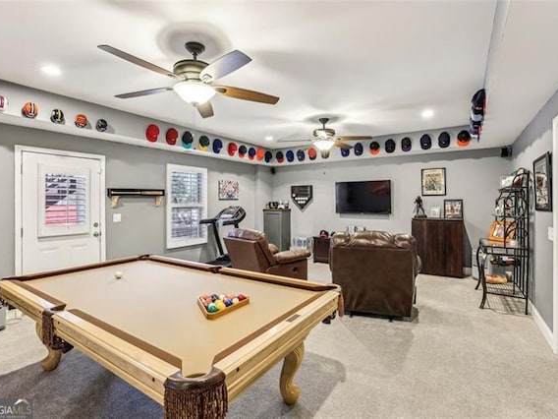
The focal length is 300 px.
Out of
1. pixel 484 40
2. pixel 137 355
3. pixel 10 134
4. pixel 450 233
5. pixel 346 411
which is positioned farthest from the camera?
pixel 450 233

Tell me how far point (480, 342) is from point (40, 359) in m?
4.18

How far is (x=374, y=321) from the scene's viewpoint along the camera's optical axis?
138 inches

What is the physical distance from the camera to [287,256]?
4.24 metres

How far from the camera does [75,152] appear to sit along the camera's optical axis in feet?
14.1

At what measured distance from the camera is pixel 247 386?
1.21 m

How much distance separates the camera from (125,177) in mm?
4915

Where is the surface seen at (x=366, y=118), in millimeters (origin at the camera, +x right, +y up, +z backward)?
(1413, 1458, -4788)

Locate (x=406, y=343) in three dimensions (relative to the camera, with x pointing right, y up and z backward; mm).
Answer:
(1259, -1325, -2940)

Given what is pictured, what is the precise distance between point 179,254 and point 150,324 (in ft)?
14.3

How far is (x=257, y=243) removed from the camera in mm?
3974

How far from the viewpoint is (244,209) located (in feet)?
23.3

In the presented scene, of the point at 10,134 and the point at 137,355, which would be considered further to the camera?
the point at 10,134

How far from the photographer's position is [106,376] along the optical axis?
249 cm

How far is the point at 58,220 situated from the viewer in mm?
4138

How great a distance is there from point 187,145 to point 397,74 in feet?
11.9

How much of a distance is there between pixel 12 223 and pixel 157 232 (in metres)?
1.98

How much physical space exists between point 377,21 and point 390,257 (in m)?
2.30

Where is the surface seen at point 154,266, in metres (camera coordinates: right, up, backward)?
(-1.28, -0.58, -3.13)

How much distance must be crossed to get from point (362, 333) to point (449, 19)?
2.92 meters

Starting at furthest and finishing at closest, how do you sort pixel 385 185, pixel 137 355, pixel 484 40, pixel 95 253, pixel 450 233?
pixel 385 185
pixel 450 233
pixel 95 253
pixel 484 40
pixel 137 355

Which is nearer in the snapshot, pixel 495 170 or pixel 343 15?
pixel 343 15

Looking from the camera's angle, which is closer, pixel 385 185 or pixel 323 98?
pixel 323 98
